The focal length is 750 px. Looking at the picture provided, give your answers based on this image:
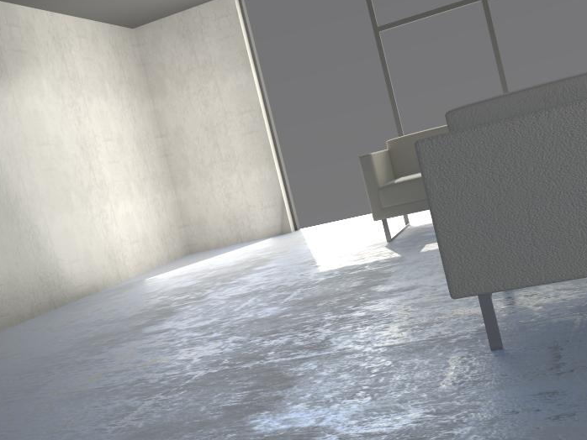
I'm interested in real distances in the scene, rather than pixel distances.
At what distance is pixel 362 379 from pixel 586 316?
25.9 inches

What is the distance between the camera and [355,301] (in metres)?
3.17

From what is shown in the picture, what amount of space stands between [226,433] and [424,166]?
0.86 meters

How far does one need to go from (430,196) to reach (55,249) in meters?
4.49

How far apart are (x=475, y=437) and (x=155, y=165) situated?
6.55m

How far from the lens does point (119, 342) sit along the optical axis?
11.6 ft

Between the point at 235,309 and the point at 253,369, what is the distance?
4.23ft

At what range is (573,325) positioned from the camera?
2.09m

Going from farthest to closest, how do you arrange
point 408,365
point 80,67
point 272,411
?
point 80,67, point 408,365, point 272,411

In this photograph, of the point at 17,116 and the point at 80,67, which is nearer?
the point at 17,116

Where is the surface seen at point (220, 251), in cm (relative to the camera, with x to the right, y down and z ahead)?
(-73, 31, 742)

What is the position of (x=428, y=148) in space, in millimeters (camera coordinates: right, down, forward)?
(355, -190, 1991)

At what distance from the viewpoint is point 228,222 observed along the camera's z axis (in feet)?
25.7

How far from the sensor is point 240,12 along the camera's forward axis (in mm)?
7564

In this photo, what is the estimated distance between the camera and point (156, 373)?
269 cm

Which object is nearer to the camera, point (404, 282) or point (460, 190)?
point (460, 190)

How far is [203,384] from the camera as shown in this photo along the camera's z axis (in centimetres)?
238

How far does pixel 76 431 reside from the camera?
7.14 feet

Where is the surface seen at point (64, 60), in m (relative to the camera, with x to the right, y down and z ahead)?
(-2.05, -1.43, 6.54)

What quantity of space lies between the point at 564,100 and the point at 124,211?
5527 mm

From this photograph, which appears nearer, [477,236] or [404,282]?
[477,236]

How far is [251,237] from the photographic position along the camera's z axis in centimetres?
778

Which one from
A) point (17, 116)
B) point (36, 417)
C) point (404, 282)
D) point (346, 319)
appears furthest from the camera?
point (17, 116)
